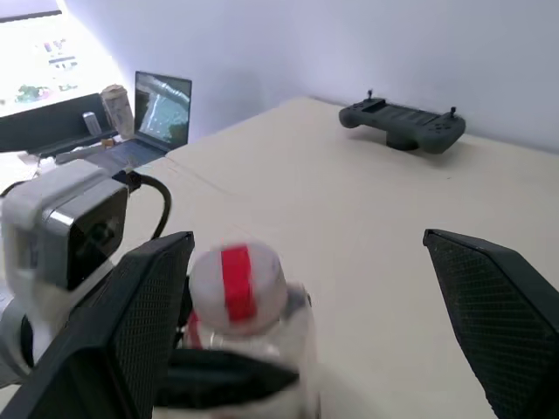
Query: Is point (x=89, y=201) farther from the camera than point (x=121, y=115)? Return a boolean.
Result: False
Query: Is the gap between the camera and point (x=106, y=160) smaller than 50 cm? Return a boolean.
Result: False
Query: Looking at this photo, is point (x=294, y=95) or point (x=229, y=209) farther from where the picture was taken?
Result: Point (x=294, y=95) is farther.
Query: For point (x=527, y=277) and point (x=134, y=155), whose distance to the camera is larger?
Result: Point (x=134, y=155) is further away.
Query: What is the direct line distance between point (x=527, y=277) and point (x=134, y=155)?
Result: Approximately 107.7 cm.
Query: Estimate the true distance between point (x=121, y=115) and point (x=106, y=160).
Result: It comes to 17.3 cm.
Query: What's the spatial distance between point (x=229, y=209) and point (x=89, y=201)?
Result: I'd say 35.9 cm.
